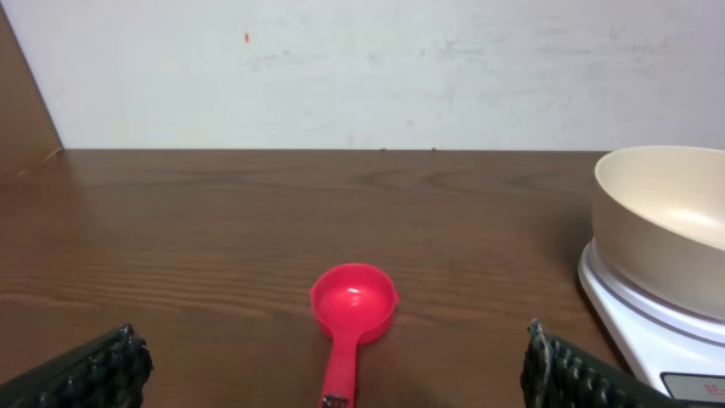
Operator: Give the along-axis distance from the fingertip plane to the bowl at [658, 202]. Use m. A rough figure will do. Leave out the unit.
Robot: 0.24
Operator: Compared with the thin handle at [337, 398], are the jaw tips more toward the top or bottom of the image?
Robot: Top.
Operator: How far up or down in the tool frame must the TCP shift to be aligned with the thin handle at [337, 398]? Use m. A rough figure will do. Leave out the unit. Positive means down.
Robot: 0.14
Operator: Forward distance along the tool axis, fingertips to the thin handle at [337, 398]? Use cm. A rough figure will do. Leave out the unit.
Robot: 10
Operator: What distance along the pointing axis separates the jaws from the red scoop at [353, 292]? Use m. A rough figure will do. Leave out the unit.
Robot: 0.19
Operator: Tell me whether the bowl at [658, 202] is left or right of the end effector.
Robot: right
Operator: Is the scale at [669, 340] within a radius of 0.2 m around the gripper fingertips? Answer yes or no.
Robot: No.
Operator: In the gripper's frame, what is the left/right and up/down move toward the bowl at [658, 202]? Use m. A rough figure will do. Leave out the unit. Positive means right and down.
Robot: (0.28, 0.07)
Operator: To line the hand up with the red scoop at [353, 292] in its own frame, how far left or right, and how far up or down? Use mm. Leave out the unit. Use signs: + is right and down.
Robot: (12, 125)
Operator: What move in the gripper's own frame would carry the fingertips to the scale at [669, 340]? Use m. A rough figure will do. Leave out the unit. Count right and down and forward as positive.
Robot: (0.22, 0.12, 0.13)
